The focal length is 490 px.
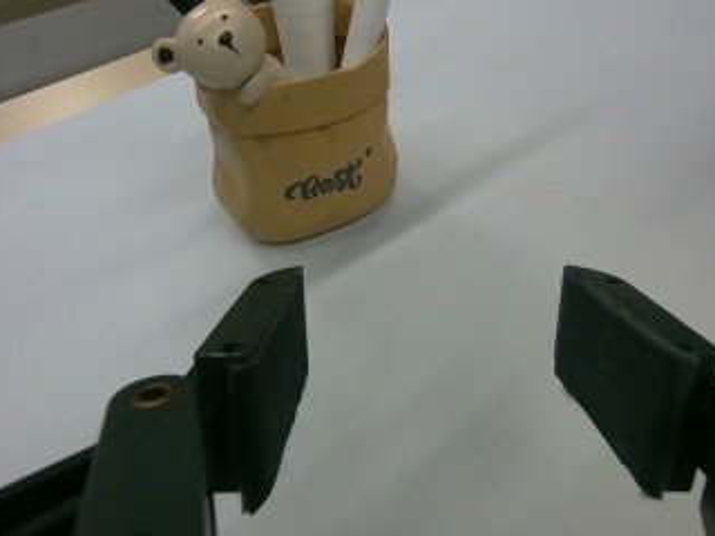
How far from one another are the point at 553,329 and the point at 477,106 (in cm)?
15.4

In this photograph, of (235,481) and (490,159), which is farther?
(490,159)

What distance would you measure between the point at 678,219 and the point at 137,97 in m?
0.322

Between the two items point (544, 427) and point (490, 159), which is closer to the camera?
point (544, 427)

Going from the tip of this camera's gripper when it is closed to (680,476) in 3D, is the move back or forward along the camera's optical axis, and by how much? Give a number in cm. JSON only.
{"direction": "back", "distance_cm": 4.2}

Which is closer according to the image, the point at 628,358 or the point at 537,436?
the point at 628,358

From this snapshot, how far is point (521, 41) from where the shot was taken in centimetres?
32.5

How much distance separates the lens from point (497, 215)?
22.5cm

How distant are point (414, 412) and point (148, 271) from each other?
0.445 ft

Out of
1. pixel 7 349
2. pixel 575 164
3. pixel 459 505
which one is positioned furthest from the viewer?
pixel 575 164

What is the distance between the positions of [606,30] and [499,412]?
0.297 metres

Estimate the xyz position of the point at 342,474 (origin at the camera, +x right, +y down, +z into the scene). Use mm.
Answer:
(-4, 68, 159)

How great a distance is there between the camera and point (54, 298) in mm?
221

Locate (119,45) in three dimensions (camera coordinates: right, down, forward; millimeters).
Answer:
(-938, -881, 1984)

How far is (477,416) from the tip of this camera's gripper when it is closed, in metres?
0.073

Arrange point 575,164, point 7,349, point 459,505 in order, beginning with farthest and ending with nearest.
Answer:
point 575,164 → point 7,349 → point 459,505

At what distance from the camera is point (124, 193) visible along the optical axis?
0.859 feet

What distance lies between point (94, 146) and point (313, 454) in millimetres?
230

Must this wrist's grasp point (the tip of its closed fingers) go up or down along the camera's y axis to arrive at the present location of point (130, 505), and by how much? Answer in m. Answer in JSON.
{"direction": "down", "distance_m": 0.017}

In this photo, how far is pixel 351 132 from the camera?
18.9 centimetres

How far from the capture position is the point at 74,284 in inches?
8.84

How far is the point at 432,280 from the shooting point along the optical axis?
0.205 meters

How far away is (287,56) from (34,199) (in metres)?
0.163

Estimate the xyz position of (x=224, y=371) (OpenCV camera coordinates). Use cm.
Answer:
(-1.9, 1.5, 7.2)

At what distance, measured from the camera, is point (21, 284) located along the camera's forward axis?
8.97 inches

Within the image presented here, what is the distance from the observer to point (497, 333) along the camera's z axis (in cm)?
18.5

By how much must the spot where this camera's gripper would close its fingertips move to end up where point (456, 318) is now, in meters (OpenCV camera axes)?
(0.022, 0.013, 0.079)
